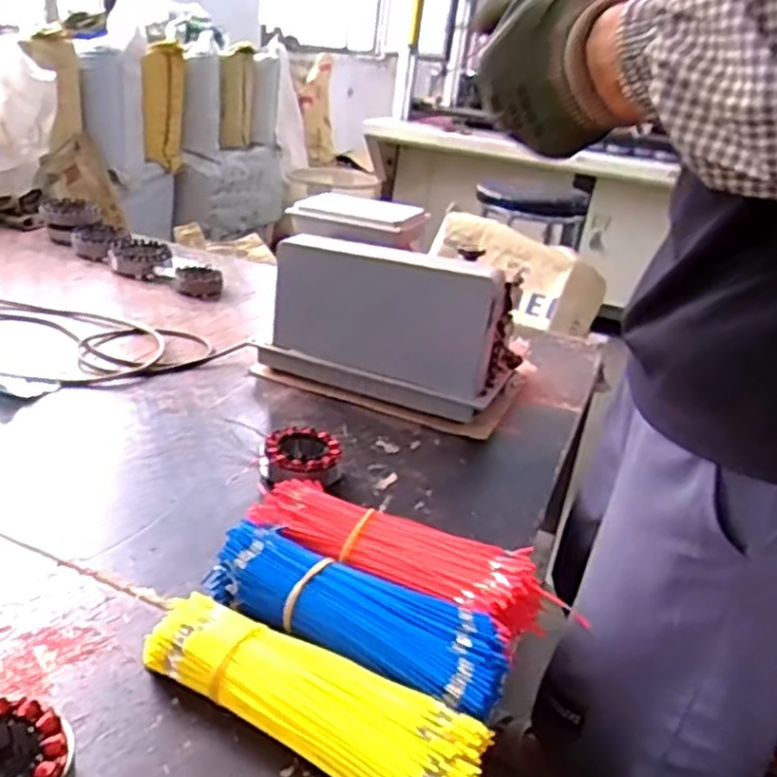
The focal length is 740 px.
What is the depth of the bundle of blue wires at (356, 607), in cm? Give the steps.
Edges: (219, 551), (505, 680)
Actual size: about 24.8 cm
Size in the image = sqrt((505 - 219)^2 + (680 - 551)^2) = 314 px
Depth = focal length * actual size / size in the image = 740 * 24.8 / 314 = 58.4 cm
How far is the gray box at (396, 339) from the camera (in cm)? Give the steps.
Edges: (258, 347), (495, 393)
Actual size: about 32.0 cm
Size in the image = sqrt((495 - 258)^2 + (393 - 347)^2) = 241 px
Depth = focal length * actual size / size in the image = 740 * 32.0 / 241 = 98.3 cm
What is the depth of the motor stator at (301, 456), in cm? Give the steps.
Edges: (260, 458), (342, 458)
Actual size: about 8.9 cm
Size in the image = 342 - 260 = 82 px
Depth = focal length * actual size / size in the image = 740 * 8.9 / 82 = 80.3 cm
